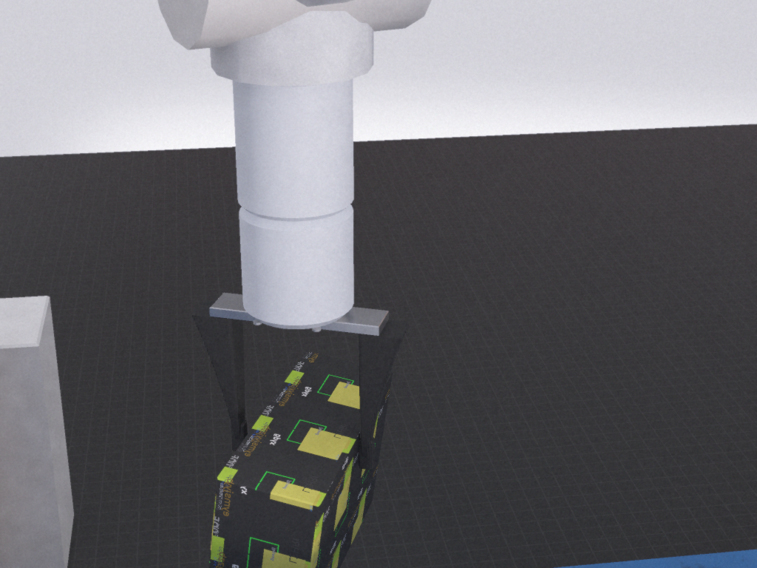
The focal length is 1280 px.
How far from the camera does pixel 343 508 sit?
2.451 ft

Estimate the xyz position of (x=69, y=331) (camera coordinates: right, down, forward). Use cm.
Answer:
(-75.0, 11.6, 311.2)

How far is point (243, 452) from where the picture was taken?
70.8cm

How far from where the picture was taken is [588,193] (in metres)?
4.042

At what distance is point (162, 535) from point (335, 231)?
1.753 m

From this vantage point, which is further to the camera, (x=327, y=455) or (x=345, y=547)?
(x=345, y=547)

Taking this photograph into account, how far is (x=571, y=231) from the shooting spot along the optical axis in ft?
12.242

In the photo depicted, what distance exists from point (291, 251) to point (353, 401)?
0.137m

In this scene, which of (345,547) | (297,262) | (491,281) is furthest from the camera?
(491,281)

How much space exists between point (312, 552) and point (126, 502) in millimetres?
1811

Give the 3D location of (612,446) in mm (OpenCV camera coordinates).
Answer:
(477, 331, 2611)

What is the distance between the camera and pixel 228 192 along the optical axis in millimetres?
4051

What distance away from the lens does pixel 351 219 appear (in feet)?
2.270

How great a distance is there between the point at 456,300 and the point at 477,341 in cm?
24.2

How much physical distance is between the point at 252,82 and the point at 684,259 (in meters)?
3.039

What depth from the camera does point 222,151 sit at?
14.604 ft

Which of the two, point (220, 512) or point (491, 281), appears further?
point (491, 281)

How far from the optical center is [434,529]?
7.670ft

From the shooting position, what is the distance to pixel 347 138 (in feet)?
2.192

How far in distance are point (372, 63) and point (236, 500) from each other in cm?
24.2

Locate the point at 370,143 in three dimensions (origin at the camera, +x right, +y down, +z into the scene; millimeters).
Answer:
(-27, -496, 4530)

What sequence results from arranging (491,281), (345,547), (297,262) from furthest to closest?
(491,281) → (345,547) → (297,262)

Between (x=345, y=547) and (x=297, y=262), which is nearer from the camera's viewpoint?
(x=297, y=262)
